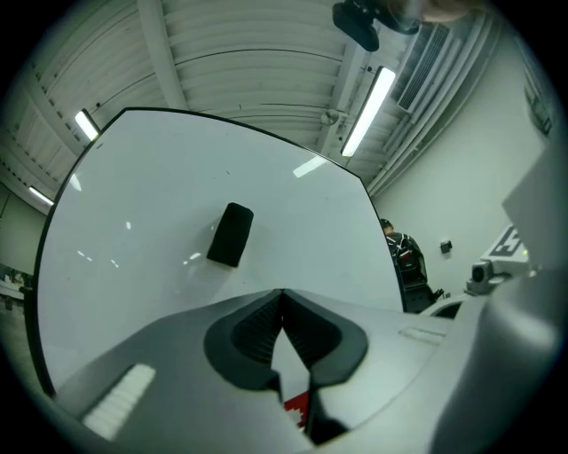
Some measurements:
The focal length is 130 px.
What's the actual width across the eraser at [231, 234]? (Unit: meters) 0.051 m
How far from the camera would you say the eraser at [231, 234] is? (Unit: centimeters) 21.1 cm
